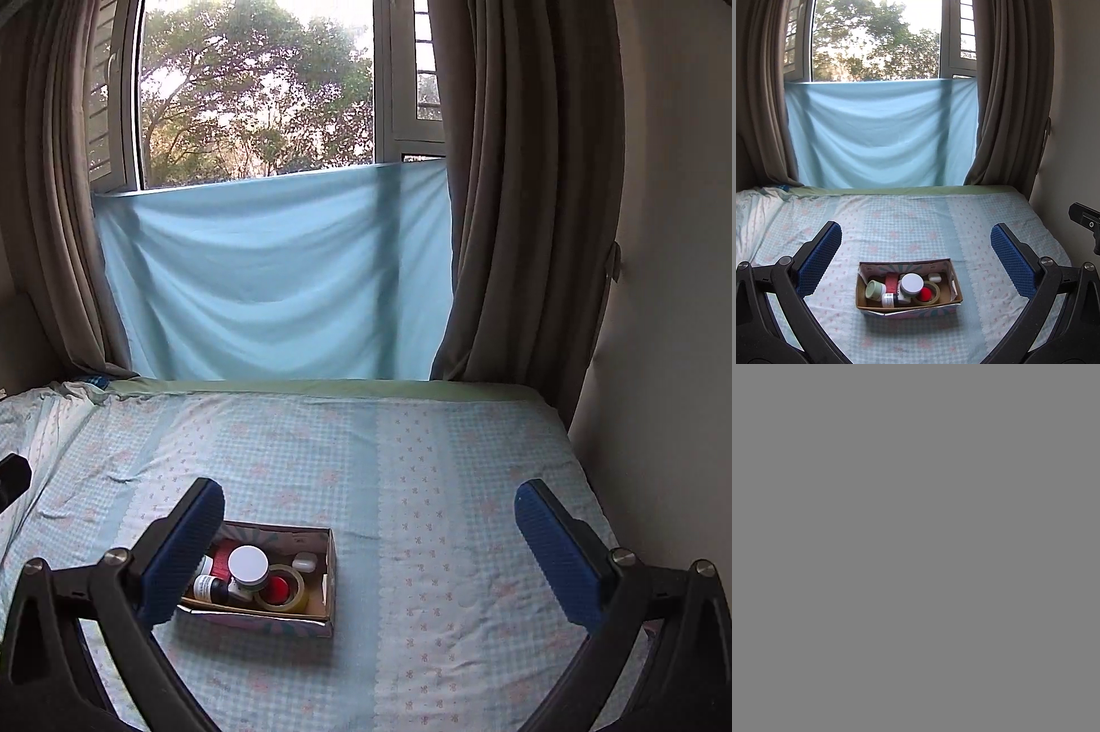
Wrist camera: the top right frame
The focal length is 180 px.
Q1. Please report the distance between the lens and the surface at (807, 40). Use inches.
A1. 27.1 inches

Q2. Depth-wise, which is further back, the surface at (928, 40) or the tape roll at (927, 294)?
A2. the surface at (928, 40)

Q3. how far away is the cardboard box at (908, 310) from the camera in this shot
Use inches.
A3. 16.5 inches

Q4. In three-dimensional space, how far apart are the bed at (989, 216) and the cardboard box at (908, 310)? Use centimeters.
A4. 62.6 centimeters

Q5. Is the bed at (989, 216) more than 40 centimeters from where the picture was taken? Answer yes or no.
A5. yes

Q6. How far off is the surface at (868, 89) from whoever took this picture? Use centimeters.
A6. 93.5 centimeters

